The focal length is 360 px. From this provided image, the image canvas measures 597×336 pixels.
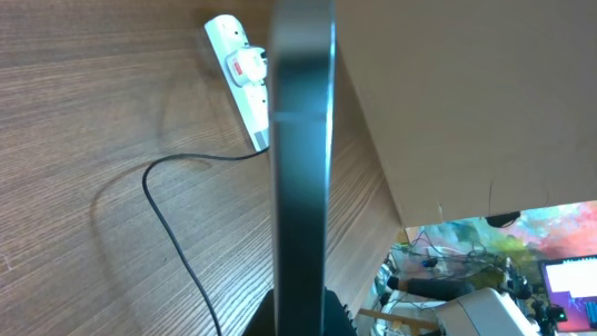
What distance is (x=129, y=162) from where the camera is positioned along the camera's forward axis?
0.396 metres

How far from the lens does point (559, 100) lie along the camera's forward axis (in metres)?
0.683

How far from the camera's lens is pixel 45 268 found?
31.2 centimetres

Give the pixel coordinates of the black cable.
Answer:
[182,257]

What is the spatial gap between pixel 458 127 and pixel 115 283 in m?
0.723

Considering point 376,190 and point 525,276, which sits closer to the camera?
point 376,190

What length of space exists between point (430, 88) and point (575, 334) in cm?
234.3

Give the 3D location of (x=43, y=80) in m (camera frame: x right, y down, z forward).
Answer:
(-0.243, -0.083, 0.346)

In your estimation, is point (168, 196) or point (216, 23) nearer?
point (168, 196)

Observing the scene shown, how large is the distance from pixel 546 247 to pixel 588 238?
0.753 ft

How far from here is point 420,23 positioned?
74.8 centimetres

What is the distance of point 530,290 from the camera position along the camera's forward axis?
6.851 feet

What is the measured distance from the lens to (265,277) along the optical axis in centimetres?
52.1

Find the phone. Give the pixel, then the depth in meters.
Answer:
[301,146], 0.052 meters

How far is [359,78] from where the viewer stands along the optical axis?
86.3 centimetres

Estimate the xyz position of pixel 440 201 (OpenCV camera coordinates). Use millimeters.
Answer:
(355, 85, 893)

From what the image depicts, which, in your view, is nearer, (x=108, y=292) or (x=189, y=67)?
(x=108, y=292)

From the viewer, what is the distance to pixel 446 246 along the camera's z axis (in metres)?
2.435

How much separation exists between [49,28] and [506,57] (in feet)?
2.411
